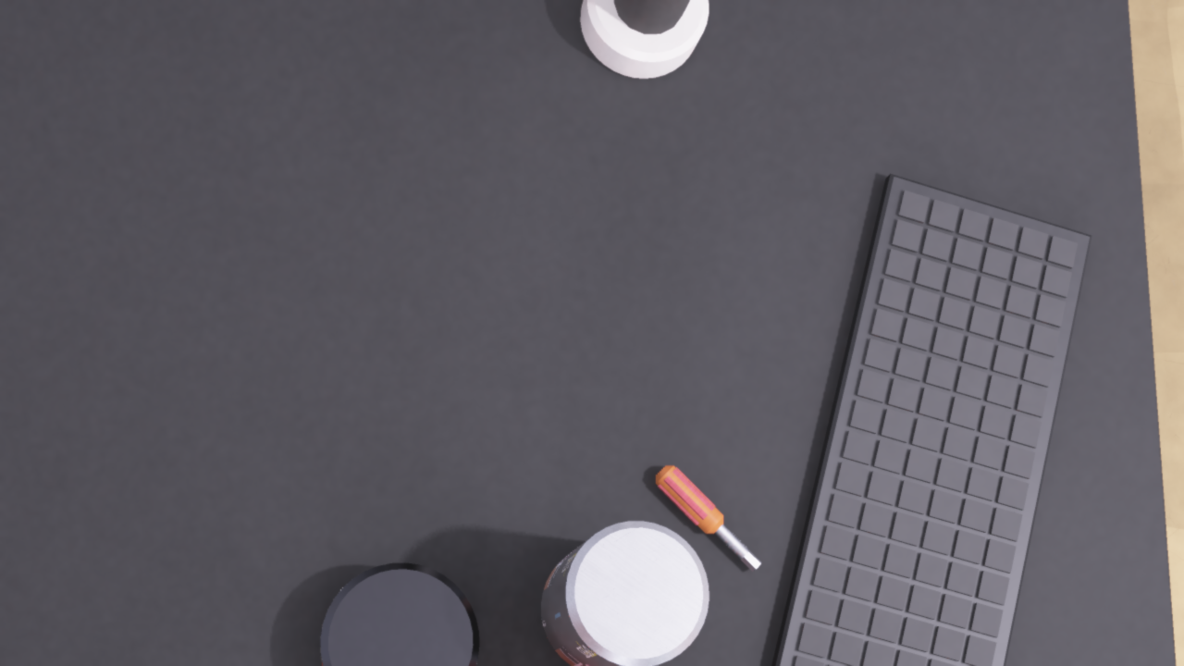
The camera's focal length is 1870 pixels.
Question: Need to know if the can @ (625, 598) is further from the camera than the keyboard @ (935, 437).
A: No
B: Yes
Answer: A

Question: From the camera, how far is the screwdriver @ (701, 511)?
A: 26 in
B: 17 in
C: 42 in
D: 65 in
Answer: C

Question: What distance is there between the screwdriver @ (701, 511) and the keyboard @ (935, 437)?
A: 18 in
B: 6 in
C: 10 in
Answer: B

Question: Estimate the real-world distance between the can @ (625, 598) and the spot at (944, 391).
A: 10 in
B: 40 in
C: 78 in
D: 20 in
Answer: A

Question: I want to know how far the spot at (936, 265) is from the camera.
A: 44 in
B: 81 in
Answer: A

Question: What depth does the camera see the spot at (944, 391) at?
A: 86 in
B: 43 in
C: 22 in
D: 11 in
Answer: B

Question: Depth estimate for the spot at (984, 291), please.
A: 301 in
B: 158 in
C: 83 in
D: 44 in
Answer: D

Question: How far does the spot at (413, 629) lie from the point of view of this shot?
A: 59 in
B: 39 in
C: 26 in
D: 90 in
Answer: B

